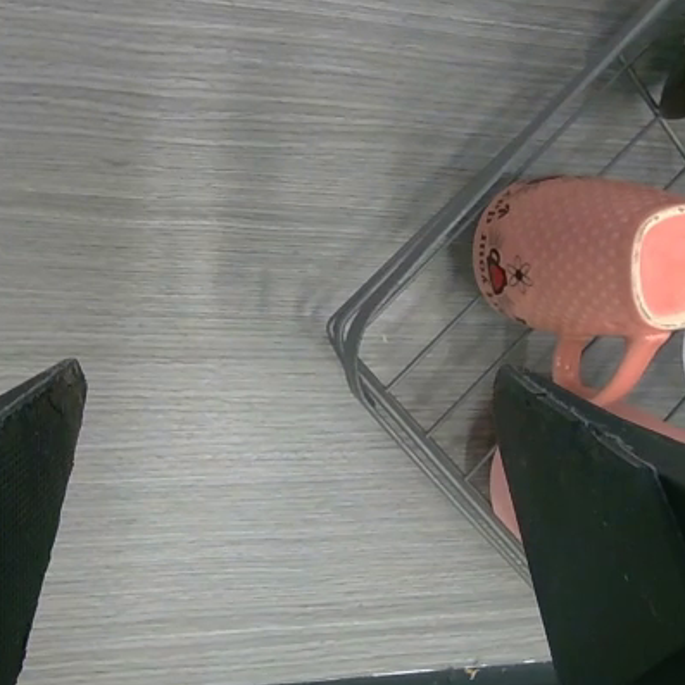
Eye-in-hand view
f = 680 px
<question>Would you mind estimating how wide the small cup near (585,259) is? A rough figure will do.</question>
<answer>Around 8 cm across.</answer>
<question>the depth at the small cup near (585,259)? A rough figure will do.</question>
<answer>The depth is 25 cm.</answer>
